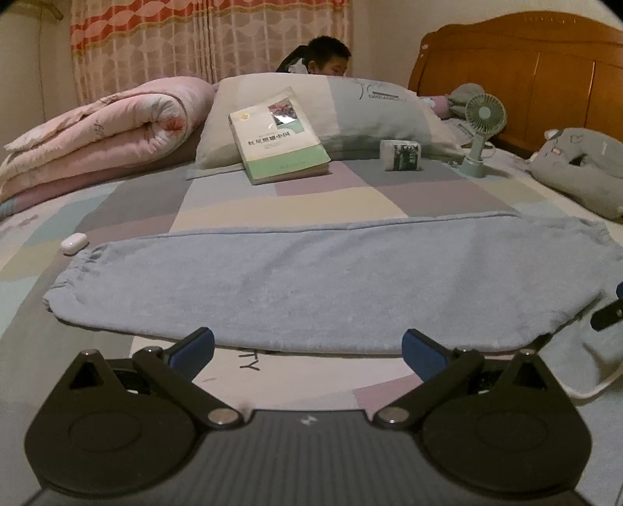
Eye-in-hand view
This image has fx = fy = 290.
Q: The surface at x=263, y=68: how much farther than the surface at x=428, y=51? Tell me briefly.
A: By about 2.2 ft.
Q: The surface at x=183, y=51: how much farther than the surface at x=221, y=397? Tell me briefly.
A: By about 4.8 ft.
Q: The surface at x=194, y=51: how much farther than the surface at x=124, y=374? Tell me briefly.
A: By about 5.2 ft.
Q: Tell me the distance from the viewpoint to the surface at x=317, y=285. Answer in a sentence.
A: I'd say 0.9 ft.
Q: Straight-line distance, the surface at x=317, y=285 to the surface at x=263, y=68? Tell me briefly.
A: Best guess: 7.5 ft.
